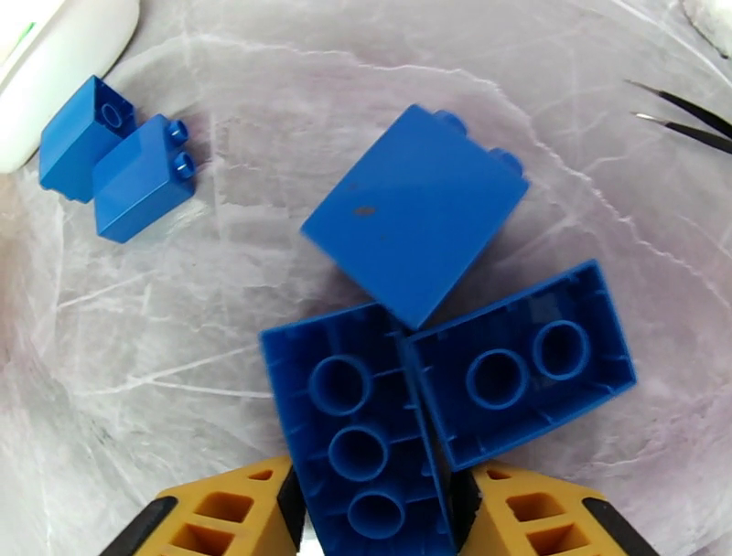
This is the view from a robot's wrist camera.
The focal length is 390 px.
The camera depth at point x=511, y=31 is 11.1 cm.
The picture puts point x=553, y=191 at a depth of 10.2 cm.
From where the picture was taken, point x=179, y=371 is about 11.1 cm away.
